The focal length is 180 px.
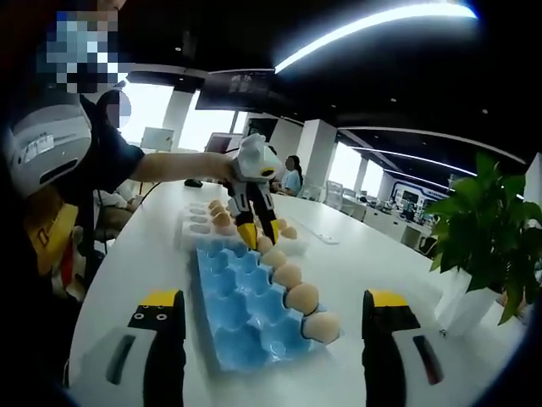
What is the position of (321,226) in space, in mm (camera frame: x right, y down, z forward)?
(200, 71, 732)

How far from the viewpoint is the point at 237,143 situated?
1.139m

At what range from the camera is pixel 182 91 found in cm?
367.2

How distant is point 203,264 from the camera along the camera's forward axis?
238 millimetres

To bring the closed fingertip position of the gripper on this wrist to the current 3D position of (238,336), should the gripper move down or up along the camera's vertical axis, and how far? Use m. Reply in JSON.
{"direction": "down", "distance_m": 0.071}

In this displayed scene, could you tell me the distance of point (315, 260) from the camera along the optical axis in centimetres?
41.0

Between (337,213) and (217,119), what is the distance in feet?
15.061

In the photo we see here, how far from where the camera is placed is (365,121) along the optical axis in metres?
3.387

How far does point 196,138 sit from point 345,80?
13.074 ft

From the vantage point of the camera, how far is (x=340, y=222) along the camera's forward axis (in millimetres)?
910

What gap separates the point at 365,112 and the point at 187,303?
4.069 metres

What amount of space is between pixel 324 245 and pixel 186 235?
0.397 meters

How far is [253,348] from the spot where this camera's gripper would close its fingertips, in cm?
8.6

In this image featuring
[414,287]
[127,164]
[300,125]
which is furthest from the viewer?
[300,125]

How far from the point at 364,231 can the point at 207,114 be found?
4975 mm

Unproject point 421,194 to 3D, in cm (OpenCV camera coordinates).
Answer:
(513.9, -53.5, 463.3)

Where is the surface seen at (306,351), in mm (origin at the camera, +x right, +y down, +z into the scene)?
(32, 140, 134)

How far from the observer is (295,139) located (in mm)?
5171

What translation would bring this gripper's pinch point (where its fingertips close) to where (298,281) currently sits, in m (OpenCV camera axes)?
(0.023, 0.044, 0.104)

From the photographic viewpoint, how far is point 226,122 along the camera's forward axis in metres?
4.512

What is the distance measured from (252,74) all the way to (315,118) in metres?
3.903

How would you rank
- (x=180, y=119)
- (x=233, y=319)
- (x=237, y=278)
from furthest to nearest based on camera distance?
1. (x=180, y=119)
2. (x=237, y=278)
3. (x=233, y=319)

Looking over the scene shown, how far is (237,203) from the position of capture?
31.2cm

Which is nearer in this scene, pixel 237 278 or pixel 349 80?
pixel 237 278

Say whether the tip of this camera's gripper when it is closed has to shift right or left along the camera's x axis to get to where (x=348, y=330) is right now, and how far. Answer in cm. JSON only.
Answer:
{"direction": "right", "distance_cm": 9.9}

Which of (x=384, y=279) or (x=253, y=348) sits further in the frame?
(x=384, y=279)

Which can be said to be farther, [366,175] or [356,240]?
[366,175]
